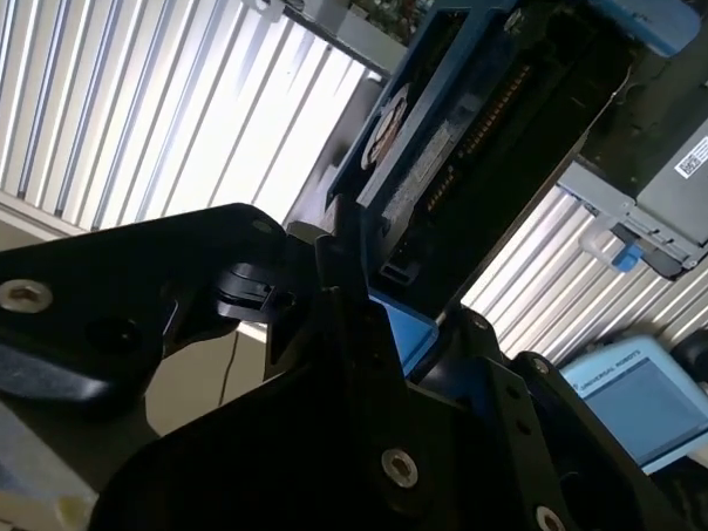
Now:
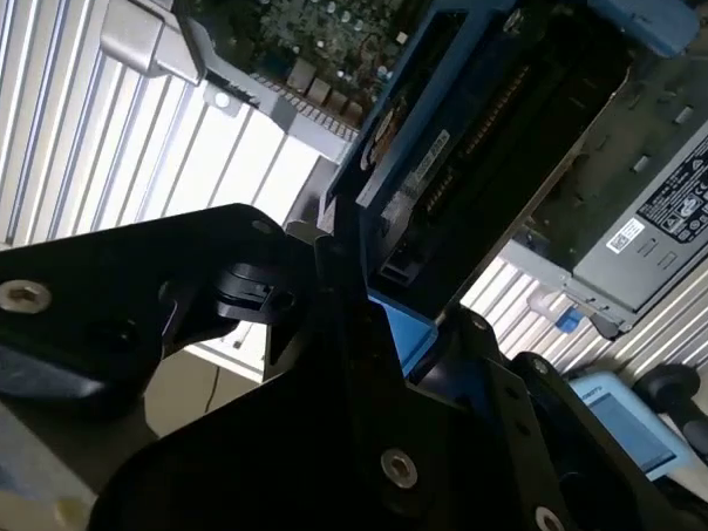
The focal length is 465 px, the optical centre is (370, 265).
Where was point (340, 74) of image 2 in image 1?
[377, 1]
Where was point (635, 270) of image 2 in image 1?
[705, 198]
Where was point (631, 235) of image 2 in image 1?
[703, 156]
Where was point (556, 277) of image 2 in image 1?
[618, 205]
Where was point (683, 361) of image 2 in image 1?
out of view
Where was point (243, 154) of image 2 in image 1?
[270, 96]
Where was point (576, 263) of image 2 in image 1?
[640, 189]
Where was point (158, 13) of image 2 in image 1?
out of view
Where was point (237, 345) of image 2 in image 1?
hidden
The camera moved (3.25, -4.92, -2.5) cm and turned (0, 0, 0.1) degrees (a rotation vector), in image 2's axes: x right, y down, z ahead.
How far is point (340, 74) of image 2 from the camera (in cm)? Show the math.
Match in image 1: (377, 1)
Lens distortion: small
Without the rotation = (377, 1) rotated by (0, 0, -0.1) degrees = (377, 1)
Shift in y = 1 - 74 = -73 px
Pixels from centre = 1 - 265 = -264 px
Depth = (focal length * move down - pixels from centre * move ahead) / shift = (465 * (-4.92) - (-264) * (-2.5)) / (-73) = (-2287.8 - 660) / (-73) = -2947.8 / (-73) = 40.4 cm
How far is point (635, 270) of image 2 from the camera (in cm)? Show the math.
Match in image 1: (705, 198)
Lens distortion: small
Without the rotation = (705, 198) rotated by (0, 0, -0.1) degrees = (705, 197)
Shift in y = 197 - 270 = -73 px
Pixels from centre = 197 - 265 = -68 px
Depth = (focal length * move down - pixels from centre * move ahead) / shift = (465 * (-4.92) - (-68) * (-2.5)) / (-73) = (-2287.8 - 170) / (-73) = -2457.8 / (-73) = 33.7 cm
